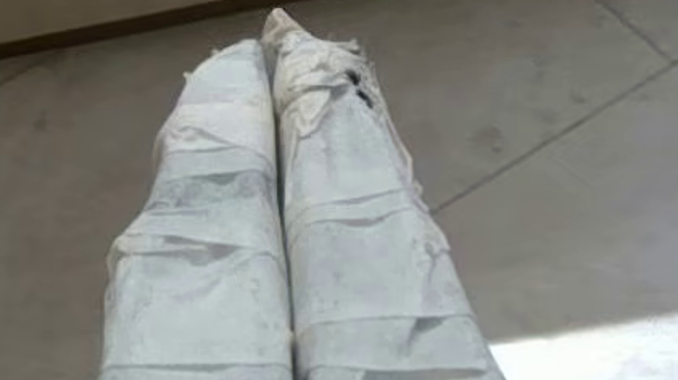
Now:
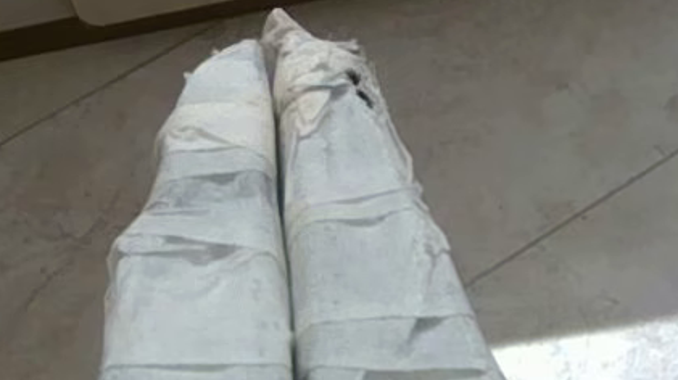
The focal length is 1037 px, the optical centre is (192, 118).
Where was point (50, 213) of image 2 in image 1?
out of view
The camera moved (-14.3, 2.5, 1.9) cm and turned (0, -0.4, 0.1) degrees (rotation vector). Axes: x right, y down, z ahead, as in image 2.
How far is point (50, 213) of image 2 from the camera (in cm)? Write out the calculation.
Match in image 1: out of view, so can't triangulate
Depth by eye ≈ 87.4 cm
